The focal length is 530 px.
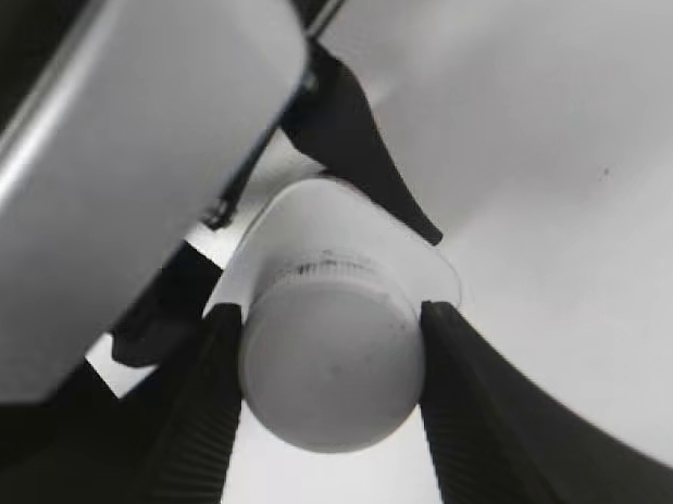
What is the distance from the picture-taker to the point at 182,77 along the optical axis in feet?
0.180

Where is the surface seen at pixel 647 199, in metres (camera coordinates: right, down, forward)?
(0.126, -0.021, 0.217)

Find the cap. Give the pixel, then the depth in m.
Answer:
(331,365), 0.111 m

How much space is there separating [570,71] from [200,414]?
18.8 cm

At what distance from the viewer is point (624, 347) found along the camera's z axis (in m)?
0.237

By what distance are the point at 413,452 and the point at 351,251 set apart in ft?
0.546

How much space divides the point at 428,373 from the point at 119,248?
0.070 meters

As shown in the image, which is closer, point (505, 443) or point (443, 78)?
point (505, 443)

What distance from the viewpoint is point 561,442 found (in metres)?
0.070

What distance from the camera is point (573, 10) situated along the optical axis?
0.197 m

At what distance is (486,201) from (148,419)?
0.177m

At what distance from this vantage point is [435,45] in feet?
0.673

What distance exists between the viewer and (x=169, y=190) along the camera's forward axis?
0.204 ft

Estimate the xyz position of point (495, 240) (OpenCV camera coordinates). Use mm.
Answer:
(68, -5, 227)

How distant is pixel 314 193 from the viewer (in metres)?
0.132

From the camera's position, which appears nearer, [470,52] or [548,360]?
[470,52]

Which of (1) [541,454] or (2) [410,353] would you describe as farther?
(2) [410,353]

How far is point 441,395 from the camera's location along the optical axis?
0.101 metres
